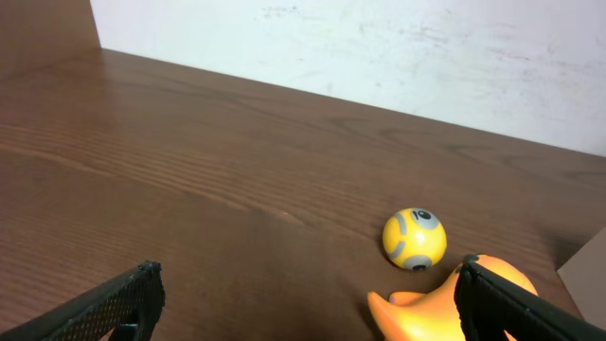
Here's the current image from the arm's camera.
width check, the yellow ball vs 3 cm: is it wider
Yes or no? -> yes
